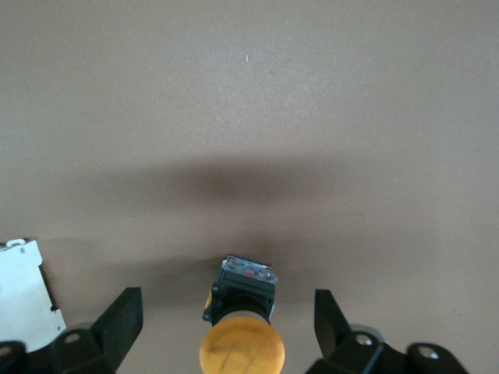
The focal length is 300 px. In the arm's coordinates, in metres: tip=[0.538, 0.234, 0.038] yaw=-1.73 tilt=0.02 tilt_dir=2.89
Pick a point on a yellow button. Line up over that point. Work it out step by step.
Yellow button: pixel (242, 344)
Spot straight below the gripper: (231, 297)
Gap right in the picture ≈ 0.006 m
Gap up in the picture ≈ -0.005 m
Picture right, in the arm's axes = (cos(yaw), sin(yaw)) = (cos(-1.73), sin(-1.73)) = (-0.159, -0.987)
Picture up, in the arm's axes = (-sin(yaw), cos(yaw)) = (0.987, -0.159)
Move = gap right · picture right + gap up · picture up = 0.006 · (-0.159, -0.987) + (-0.005) · (0.987, -0.159) = (-0.006, -0.005) m
Target = tip + move = (0.538, 0.234) + (-0.006, -0.005) = (0.532, 0.229) m
Length of the move = √((-0.006)² + (-0.005)²) = 0.008 m
Already lined up (within 0.02 m)? 0.008 < 0.02, so yes
